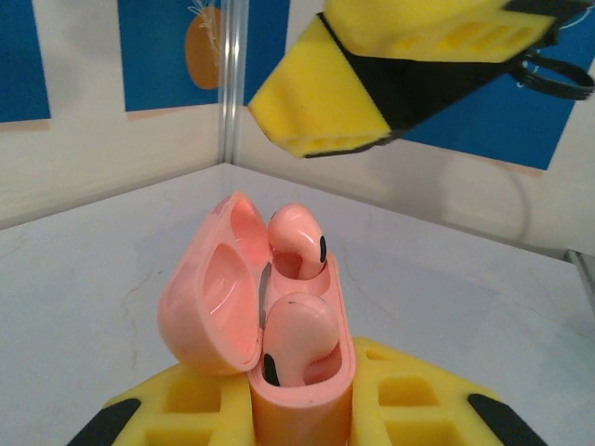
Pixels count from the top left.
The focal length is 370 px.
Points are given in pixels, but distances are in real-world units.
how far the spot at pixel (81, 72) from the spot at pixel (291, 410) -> Around 62.9cm.
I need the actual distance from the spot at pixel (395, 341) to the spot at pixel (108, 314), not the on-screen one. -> Around 28.7cm.
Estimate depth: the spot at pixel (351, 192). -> Around 78.2cm.
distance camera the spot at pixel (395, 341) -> Around 37.0cm.
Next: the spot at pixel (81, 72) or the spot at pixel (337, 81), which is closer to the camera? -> The spot at pixel (337, 81).
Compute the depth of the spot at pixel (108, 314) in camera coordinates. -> Around 35.6cm.
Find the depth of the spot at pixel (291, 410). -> Around 6.2cm.
